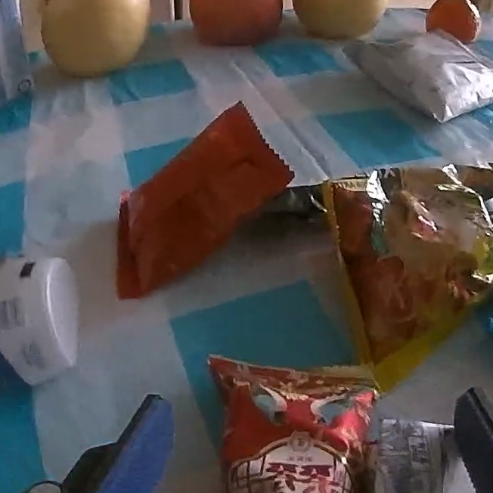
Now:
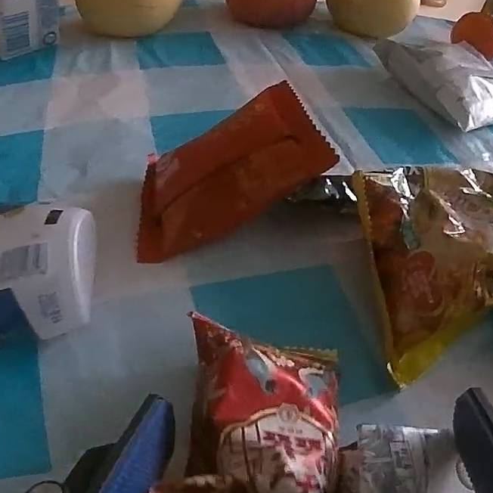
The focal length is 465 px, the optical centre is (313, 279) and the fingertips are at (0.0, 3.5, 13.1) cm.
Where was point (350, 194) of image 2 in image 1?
[319, 205]
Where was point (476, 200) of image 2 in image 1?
[452, 197]
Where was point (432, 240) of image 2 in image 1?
[401, 244]
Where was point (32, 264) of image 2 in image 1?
[12, 317]
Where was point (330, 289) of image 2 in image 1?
[307, 305]
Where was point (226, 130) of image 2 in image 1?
[183, 162]
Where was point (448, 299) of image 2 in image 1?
[420, 303]
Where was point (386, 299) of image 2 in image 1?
[360, 309]
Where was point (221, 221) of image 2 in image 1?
[192, 250]
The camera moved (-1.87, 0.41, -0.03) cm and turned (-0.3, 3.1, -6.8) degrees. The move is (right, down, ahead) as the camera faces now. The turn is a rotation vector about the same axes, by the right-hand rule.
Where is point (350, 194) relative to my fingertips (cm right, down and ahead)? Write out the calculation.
In image 1: (319, 205)
Lens distortion: small
Corrected for the turn = (319, 205) rotated by (0.3, -3.1, 6.8) degrees = (303, 202)
Shift in x = 303 - 350 = -47 px
Pixels from centre = 303 - 313 = -10 px
Depth = (focal length · move right - pixels from centre · move ahead) / shift = (465 · (-1.87) - (-10) · (-0.03)) / (-47) = (-869.55 - 0.3) / (-47) = -869.85 / (-47) = 18.5 cm
Right of the camera = (x - centre x) · depth / focal length = (350 - 313) · 18.5 / 465 = 1.5 cm
Down from the camera = (y - centre y) · depth / focal length = (194 - 279) · 18.5 / 465 = -3.4 cm
From the fingertips = (right, down, depth) - fingertips = (1.5, -3.4, 18.5) - (0.0, 3.5, 13.1) = (1.5, -6.9, 5.4) cm
Between the fingers? no
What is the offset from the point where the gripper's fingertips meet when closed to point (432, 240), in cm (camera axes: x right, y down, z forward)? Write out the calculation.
In image 1: (401, 244)
Lens distortion: small
Corrected for the turn = (401, 244) rotated by (0.3, -3.1, 6.8) degrees = (379, 251)
Shift in x = 379 - 432 = -53 px
Pixels from centre = 379 - 313 = 66 px
Depth = (focal length · move right - pixels from centre · move ahead) / shift = (465 · (-1.87) - 66 · (-0.03)) / (-53) = (-869.55 - (-1.98)) / (-53) = -867.57 / (-53) = 16.4 cm
Right of the camera = (x - centre x) · depth / focal length = (432 - 313) · 16.4 / 465 = 4.2 cm
Down from the camera = (y - centre y) · depth / focal length = (240 - 279) · 16.4 / 465 = -1.4 cm
From the fingertips = (right, down, depth) - fingertips = (4.2, -1.4, 16.4) - (0.0, 3.5, 13.1) = (4.2, -4.9, 3.3) cm
Between the fingers? no
